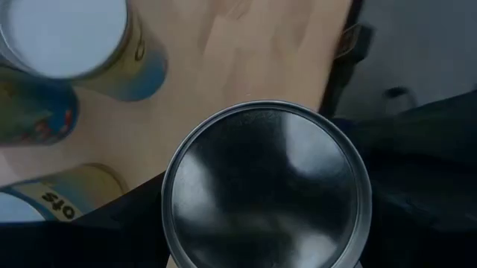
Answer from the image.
The can near (58,196) lies at roughly 14.0 centimetres from the camera.
The lateral offset of the can near (58,196) from the gripper fingertips is 11.7 centimetres left.
